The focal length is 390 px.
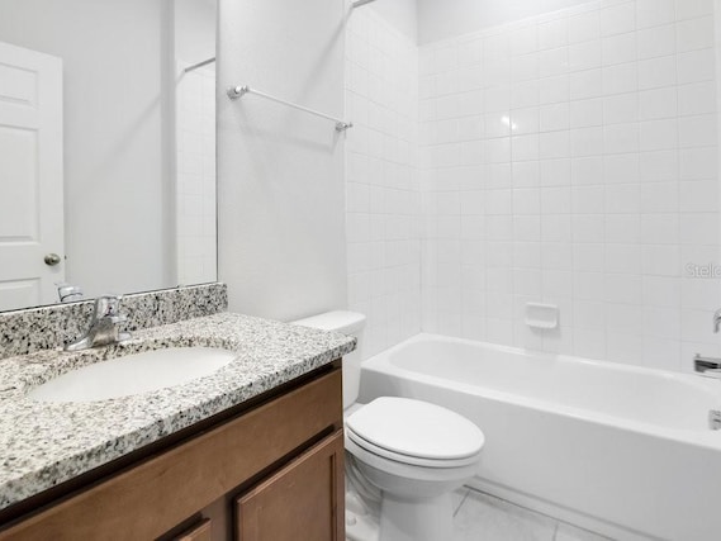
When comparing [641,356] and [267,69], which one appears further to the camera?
[641,356]

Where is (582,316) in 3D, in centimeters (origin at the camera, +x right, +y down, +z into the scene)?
(118, 24, 211)

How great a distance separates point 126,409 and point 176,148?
0.86 metres

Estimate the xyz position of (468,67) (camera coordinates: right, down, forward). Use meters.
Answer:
(0.64, -1.21, 2.35)

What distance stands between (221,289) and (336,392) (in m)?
0.58

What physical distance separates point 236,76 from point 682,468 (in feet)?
6.51

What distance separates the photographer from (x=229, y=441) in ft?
2.12

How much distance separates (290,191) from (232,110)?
0.36 meters

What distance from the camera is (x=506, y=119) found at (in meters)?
2.25

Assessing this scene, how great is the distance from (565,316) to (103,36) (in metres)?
2.28

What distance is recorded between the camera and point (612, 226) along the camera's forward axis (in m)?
2.01

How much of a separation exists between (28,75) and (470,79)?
7.08 feet

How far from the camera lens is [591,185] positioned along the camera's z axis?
2.05 metres

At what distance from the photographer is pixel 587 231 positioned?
2072mm

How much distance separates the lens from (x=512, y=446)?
5.33 feet

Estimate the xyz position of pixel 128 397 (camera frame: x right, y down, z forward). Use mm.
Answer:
(-363, 198, 612)

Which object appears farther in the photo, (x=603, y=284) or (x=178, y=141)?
(x=603, y=284)

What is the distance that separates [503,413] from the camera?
1632 millimetres

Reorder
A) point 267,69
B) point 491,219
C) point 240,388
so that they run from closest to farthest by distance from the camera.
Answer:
point 240,388 < point 267,69 < point 491,219

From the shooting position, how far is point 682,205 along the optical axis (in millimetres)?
1866

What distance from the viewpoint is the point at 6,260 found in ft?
2.71

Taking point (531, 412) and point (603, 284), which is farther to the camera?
point (603, 284)

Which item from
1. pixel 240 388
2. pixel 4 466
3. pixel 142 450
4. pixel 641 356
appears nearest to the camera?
pixel 4 466
